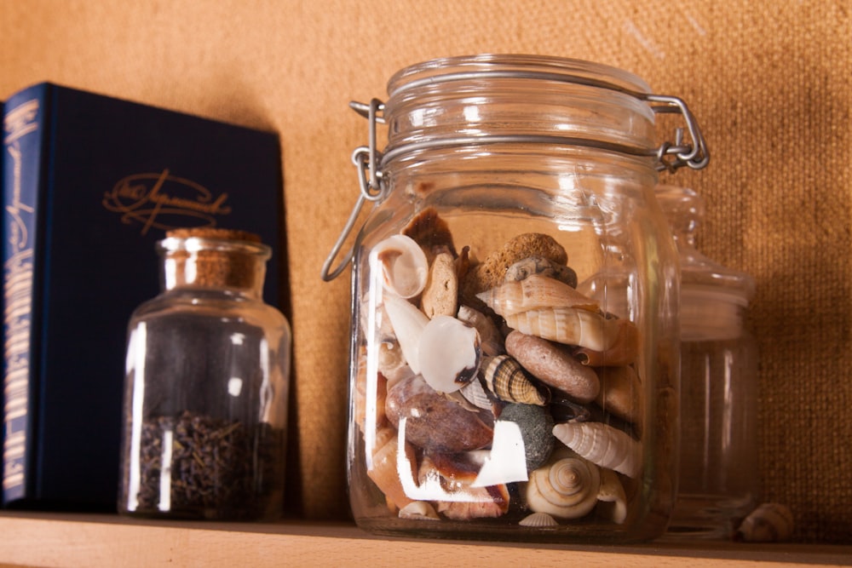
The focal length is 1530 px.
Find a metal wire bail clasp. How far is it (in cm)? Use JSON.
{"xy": [364, 182], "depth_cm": 55.1}
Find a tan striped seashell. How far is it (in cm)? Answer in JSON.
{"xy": [534, 295], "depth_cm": 47.5}
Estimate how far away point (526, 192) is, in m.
0.510
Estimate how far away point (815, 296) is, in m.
0.577
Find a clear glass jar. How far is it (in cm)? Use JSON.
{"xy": [514, 307], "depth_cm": 47.7}
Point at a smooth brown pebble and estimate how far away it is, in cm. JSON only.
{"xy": [554, 365], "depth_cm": 46.8}
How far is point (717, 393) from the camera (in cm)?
56.5
